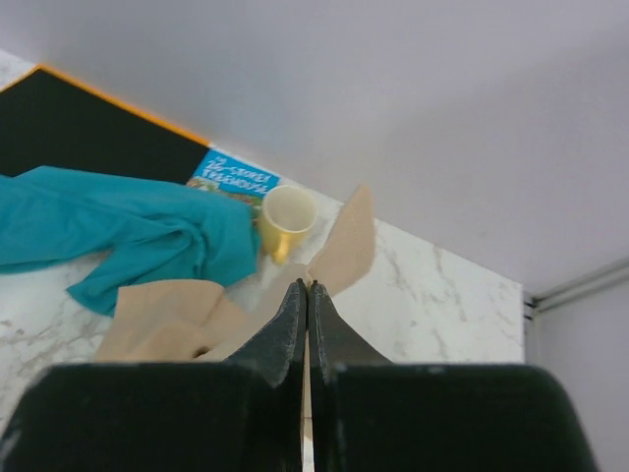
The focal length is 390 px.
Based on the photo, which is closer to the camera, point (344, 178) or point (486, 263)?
point (344, 178)

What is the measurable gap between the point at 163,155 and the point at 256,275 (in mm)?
253

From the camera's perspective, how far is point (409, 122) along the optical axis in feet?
1.779

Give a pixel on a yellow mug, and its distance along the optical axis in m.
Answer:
(284,218), 0.593 m

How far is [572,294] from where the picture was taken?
2.330 ft

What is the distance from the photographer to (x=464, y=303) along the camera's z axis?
2.294 feet

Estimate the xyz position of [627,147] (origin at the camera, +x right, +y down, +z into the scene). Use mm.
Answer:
(399, -113, 482)

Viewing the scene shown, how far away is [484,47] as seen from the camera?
43.6 cm

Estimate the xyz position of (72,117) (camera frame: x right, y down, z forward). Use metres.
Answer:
(-0.389, -0.193, 0.615)

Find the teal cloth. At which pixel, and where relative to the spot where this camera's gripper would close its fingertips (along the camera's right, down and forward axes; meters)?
(128, 236), offset (-0.241, -0.021, 0.354)

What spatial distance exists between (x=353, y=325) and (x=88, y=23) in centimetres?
60.1

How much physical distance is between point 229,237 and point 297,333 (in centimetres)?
46.0

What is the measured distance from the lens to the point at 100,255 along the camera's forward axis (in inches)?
21.11

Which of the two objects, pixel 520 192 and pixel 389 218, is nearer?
pixel 520 192

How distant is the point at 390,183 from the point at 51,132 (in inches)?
21.43

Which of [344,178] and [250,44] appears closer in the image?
[250,44]

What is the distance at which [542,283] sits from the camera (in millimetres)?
749

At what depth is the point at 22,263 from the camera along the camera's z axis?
497mm

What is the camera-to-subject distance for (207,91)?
0.597m

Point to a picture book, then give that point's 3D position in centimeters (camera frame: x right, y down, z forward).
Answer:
(231, 177), at (-13.5, -9.9, 64.0)
